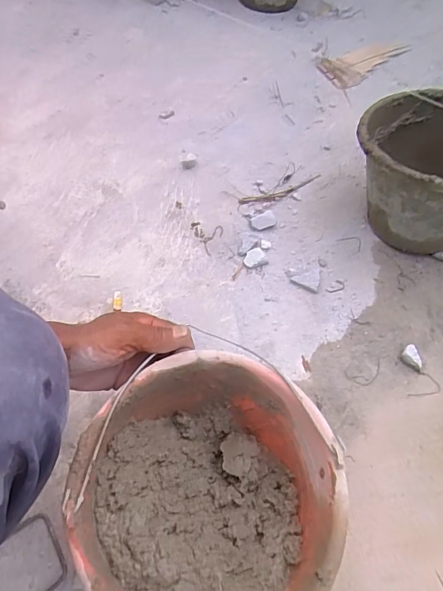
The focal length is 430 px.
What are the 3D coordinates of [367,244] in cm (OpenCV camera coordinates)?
(24.4, -8.6, 72.5)

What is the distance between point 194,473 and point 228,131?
65.8 cm

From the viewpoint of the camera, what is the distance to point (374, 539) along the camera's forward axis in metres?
0.499

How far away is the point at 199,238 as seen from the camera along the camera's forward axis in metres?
0.711

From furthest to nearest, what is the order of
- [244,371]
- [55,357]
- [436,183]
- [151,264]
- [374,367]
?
[151,264]
[374,367]
[436,183]
[244,371]
[55,357]

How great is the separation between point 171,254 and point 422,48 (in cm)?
81.2

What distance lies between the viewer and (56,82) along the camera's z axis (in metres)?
0.894

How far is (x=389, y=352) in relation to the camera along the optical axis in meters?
0.623

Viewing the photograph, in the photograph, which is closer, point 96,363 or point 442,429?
point 96,363

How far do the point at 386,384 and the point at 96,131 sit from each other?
68.6 centimetres

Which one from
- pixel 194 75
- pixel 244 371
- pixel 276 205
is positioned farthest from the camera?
pixel 194 75

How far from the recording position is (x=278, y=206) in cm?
74.8

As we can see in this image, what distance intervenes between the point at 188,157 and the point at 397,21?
0.663 meters

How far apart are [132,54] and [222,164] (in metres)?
0.425

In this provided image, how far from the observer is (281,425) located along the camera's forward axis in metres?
0.461

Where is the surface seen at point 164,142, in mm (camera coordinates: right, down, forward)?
(-109, -290, 822)

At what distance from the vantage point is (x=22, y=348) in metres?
0.202

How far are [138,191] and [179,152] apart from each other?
0.121m

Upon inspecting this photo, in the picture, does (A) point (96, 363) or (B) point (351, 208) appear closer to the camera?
(A) point (96, 363)

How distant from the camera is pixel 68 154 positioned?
79.9 cm

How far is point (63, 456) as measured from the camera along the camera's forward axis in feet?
1.726

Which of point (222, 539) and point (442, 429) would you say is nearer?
point (222, 539)

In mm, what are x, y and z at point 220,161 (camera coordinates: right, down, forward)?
(-3, -251, 809)
